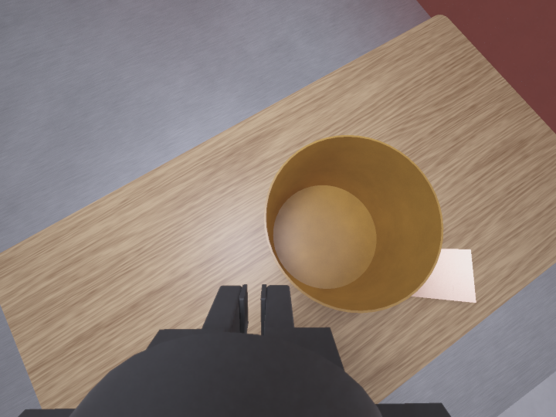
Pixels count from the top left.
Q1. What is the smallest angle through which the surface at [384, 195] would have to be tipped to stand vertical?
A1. 4°

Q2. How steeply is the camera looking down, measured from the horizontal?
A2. 77°

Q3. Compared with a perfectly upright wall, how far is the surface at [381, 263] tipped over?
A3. 5°

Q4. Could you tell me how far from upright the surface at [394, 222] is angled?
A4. 4°

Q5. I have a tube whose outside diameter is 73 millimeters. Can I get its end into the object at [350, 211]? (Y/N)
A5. Y

